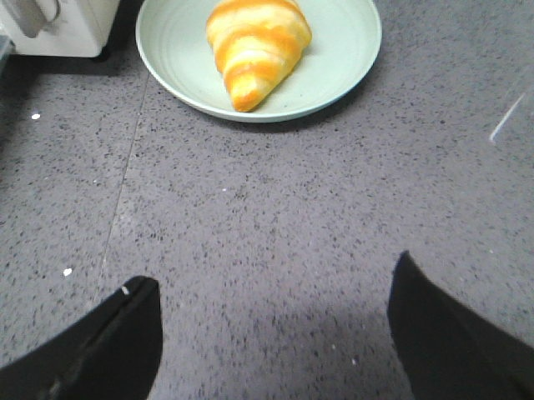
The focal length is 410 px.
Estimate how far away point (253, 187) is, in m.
0.294
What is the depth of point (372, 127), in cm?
32.0
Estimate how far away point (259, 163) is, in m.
0.303
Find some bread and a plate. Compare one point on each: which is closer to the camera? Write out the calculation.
Bread: at (259, 37), depth ≈ 30.4 cm
Plate: at (175, 50), depth ≈ 34.7 cm
Comparison: 30.4 < 34.7
Closer to the camera: bread
